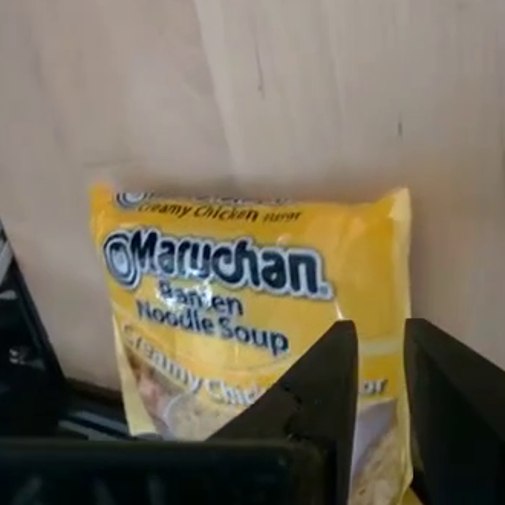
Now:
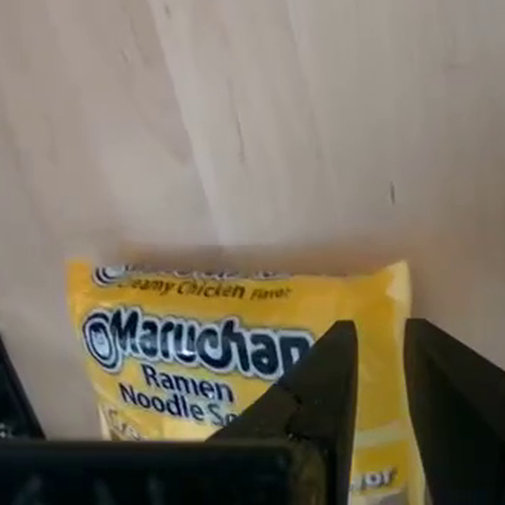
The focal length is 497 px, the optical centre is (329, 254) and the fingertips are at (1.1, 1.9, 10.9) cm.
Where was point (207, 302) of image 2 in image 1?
[222, 224]
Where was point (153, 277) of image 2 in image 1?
[172, 202]
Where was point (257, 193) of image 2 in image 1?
[273, 125]
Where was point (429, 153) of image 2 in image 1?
[437, 91]
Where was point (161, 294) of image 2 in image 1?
[179, 217]
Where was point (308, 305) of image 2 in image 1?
[315, 227]
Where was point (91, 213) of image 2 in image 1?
[110, 141]
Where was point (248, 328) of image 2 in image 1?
[260, 246]
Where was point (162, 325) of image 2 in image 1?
[180, 244]
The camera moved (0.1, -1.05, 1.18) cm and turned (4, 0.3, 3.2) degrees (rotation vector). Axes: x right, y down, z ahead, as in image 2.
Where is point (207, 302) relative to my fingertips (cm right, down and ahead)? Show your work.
Same point in image 1: (222, 224)
Lens distortion: small
Corrected for the turn = (222, 224) rotated by (-4, -0.3, -3.2) degrees = (219, 265)
Parallax in y = 265 - 302 = -37 px
Pixels from centre = 265 - 254 = 11 px
Depth = (focal length * move down - pixels from centre * move ahead) / parallax = (497 * (-1.05) - 11 * 1.18) / (-37) = (-521.85 - 12.98) / (-37) = -534.83 / (-37) = 14.5 cm
Right of the camera = (x - centre x) * depth / focal length = (207 - 329) * 14.5 / 497 = -3.6 cm
Down from the camera = (y - centre y) * depth / focal length = (302 - 254) * 14.5 / 497 = 1.4 cm
Offset = (right, down, depth) - fingertips = (-3.6, 1.4, 14.5) - (1.1, 1.9, 10.9) = (-4.7, -0.5, 3.6) cm
Between the fingers? no
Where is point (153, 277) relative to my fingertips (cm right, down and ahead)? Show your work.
Same point in image 1: (172, 202)
Lens distortion: small
Corrected for the turn = (172, 202) rotated by (-4, -0.3, -3.2) degrees = (168, 246)
Parallax in y = 246 - 277 = -31 px
Pixels from centre = 246 - 254 = -8 px
Depth = (focal length * move down - pixels from centre * move ahead) / parallax = (497 * (-1.05) - (-8) * 1.18) / (-31) = (-521.85 - (-9.44)) / (-31) = -512.41 / (-31) = 16.5 cm
Right of the camera = (x - centre x) * depth / focal length = (153 - 329) * 16.5 / 497 = -5.8 cm
Down from the camera = (y - centre y) * depth / focal length = (277 - 254) * 16.5 / 497 = 0.8 cm
Offset = (right, down, depth) - fingertips = (-5.8, 0.8, 16.5) - (1.1, 1.9, 10.9) = (-6.9, -1.1, 5.6) cm
Between the fingers? no
